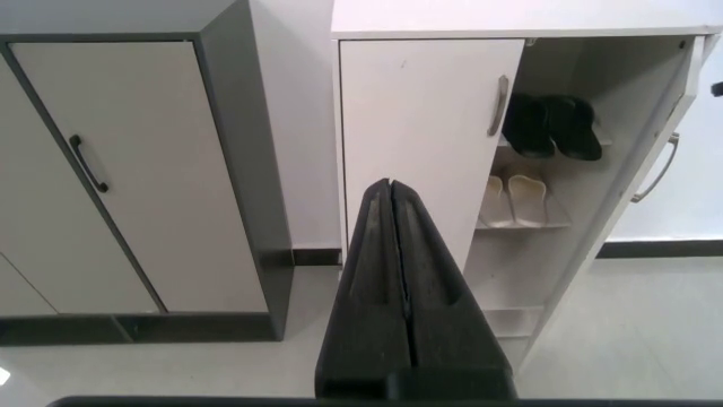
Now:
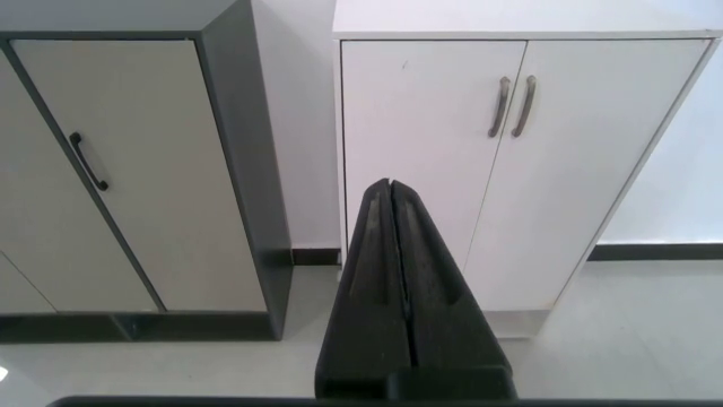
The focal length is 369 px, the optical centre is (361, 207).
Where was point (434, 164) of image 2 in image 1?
[433, 163]
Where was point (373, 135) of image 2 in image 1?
[372, 135]
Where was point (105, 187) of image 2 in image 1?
[105, 189]
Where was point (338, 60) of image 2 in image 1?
[336, 60]
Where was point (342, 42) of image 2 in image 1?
[341, 42]
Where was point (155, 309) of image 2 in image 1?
[156, 310]
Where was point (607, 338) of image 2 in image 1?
[608, 336]
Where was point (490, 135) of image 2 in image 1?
[490, 134]
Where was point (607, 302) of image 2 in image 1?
[608, 300]
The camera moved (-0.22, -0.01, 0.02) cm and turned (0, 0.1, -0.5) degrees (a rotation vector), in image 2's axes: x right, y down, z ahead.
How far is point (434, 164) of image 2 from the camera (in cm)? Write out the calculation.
In image 1: (433, 163)
Lens distortion: small
Corrected for the turn = (433, 163) rotated by (0, -0.1, 0.5) degrees = (433, 164)
Shift in x = 433 − 434 = -1 px, too small to triangulate
Depth by eye ≈ 60.3 cm
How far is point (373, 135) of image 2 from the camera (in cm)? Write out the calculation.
In image 1: (372, 135)
Lens distortion: small
Corrected for the turn = (372, 135) rotated by (0, -0.1, 0.5) degrees = (372, 135)
Shift in x = 372 − 373 = -1 px, too small to triangulate
Depth by eye ≈ 56.7 cm
